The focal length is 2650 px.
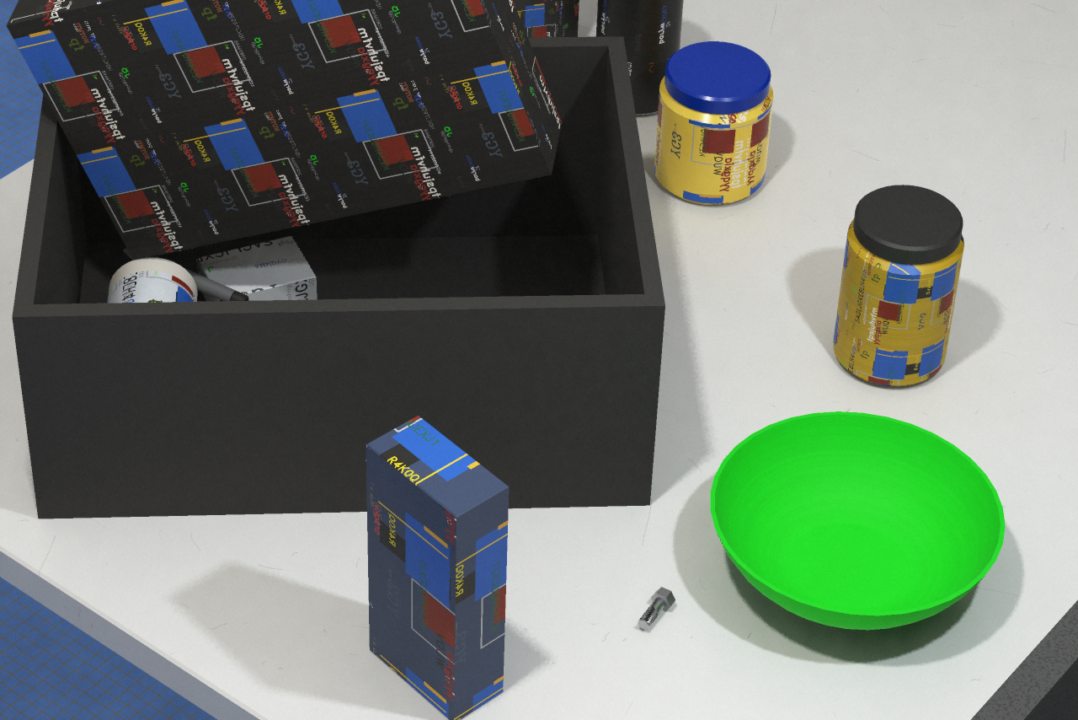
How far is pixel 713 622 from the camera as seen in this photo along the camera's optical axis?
1.668 meters

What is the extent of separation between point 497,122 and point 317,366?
0.665 ft

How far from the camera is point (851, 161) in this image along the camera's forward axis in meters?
2.049

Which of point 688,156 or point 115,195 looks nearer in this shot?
point 115,195

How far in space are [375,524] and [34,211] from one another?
32.4 centimetres

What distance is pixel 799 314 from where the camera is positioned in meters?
1.905

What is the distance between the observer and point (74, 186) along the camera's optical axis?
1.867m

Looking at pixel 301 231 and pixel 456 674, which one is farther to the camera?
pixel 301 231

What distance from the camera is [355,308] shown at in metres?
1.627

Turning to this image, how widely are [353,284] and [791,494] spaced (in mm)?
374

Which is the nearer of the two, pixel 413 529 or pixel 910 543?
pixel 413 529

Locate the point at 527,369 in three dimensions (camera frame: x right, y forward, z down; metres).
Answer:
(-0.007, 1.665, 0.006)

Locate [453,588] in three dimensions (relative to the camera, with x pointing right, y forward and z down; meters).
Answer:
(-0.049, 1.523, 0.131)

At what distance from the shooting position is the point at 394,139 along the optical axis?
173.3cm

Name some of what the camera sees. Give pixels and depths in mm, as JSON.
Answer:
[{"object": "box", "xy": [436, 566], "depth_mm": 1528}, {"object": "bowl", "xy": [856, 518], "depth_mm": 1737}]

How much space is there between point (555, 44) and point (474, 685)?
19.55 inches

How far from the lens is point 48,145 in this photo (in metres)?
1.747

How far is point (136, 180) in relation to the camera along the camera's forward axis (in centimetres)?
178.2
